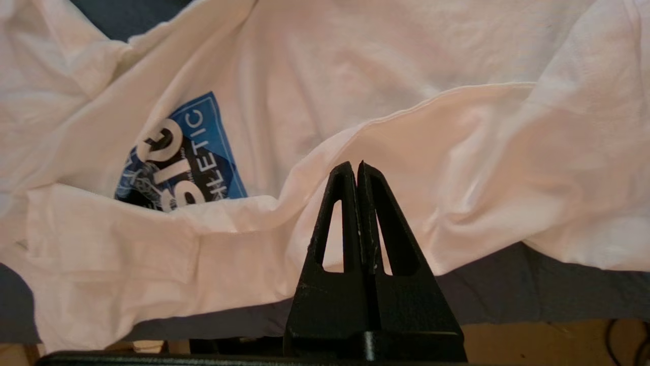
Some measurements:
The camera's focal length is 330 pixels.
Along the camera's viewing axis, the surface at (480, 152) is twenty-three centimetres out.
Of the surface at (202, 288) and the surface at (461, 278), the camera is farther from the surface at (202, 288).
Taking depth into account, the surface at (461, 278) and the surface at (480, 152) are eleven centimetres apart.
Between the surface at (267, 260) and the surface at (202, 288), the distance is nine centimetres.
